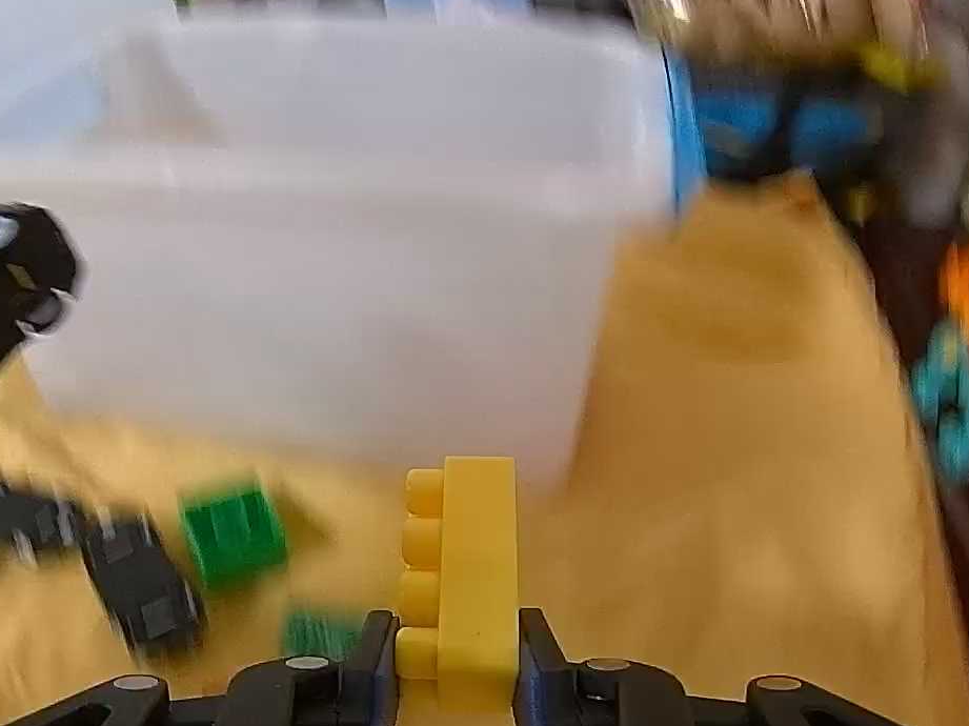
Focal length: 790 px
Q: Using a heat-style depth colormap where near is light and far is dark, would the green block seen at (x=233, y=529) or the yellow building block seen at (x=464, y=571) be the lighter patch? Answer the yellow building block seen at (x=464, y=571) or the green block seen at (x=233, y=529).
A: the yellow building block
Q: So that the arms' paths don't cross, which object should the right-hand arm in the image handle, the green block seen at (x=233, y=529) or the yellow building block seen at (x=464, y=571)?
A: the yellow building block
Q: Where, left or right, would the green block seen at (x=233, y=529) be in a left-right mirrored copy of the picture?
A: right
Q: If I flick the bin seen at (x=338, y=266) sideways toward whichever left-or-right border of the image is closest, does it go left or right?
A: left
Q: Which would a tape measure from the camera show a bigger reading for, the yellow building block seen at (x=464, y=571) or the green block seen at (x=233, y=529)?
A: the green block
